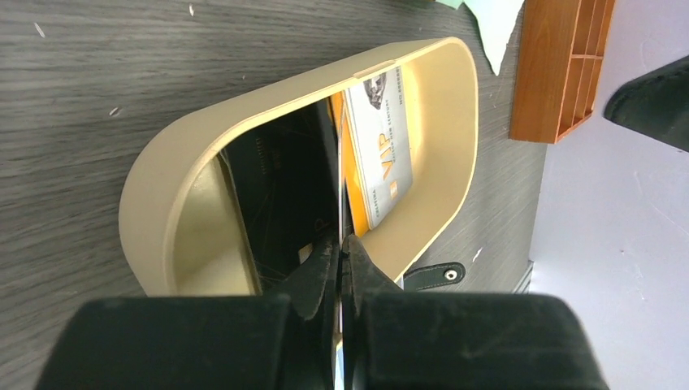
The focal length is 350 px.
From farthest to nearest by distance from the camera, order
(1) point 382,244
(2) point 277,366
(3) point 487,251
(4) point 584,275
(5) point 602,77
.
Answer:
(4) point 584,275 → (5) point 602,77 → (3) point 487,251 → (1) point 382,244 → (2) point 277,366

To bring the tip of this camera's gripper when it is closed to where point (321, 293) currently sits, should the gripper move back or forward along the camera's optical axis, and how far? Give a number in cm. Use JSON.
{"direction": "back", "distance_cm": 6.8}

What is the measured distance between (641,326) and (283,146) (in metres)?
0.74

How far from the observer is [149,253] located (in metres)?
0.09

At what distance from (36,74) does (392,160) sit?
0.16 meters

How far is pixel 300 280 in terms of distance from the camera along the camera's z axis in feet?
0.30

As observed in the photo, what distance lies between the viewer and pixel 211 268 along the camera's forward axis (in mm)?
135

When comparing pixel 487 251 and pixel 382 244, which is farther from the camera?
pixel 487 251

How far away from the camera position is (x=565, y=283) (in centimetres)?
65.8

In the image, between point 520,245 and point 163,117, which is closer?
point 163,117

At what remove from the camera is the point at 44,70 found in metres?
0.09

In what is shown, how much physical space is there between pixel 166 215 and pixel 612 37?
668 mm

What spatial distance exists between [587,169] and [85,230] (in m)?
0.68

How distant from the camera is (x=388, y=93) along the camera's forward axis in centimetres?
18.9

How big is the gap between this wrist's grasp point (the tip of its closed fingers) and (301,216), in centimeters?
2.1

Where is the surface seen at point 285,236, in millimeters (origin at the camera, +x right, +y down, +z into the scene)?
(-26, 17, 153)

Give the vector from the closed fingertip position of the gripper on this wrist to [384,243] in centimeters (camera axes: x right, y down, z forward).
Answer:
(2.5, 0.7, 4.4)

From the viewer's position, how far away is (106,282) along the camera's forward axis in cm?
11.3

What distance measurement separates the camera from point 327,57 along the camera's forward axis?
16.6 cm

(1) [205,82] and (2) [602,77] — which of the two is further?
(2) [602,77]

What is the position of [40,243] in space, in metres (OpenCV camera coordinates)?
(-0.086, 0.013, 0.098)

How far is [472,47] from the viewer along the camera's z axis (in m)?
0.28

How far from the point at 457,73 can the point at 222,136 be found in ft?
0.49

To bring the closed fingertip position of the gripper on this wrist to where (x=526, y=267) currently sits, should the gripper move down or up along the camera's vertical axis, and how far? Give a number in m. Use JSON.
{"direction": "down", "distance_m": 0.114}

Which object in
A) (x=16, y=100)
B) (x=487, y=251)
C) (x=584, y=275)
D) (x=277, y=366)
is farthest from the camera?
(x=584, y=275)

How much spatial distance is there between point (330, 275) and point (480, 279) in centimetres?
39.0

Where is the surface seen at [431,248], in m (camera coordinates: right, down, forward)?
(0.074, 0.044, 0.301)
